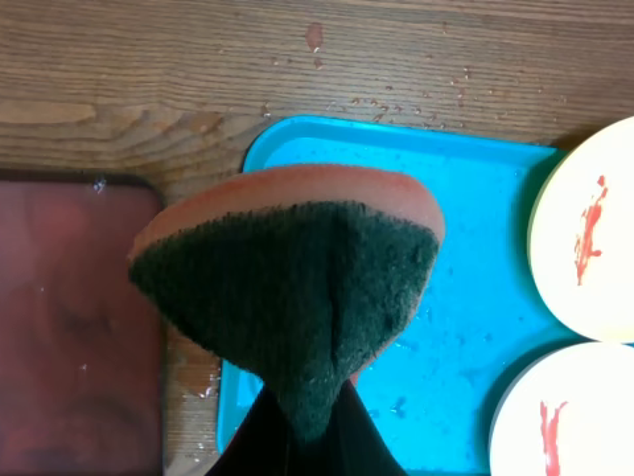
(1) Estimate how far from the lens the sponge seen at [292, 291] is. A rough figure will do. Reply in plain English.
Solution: Roughly 7 centimetres.
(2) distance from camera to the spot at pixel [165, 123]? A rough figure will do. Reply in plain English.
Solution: Maybe 33 centimetres.
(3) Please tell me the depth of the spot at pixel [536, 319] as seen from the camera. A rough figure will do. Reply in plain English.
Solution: I'd say 38 centimetres.
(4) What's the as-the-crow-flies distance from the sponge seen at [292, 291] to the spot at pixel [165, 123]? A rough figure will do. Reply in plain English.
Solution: Just about 29 centimetres.
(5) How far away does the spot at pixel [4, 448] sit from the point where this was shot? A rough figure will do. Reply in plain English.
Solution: Estimated at 33 centimetres.
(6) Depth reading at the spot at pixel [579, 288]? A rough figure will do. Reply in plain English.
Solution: Somewhere near 37 centimetres.
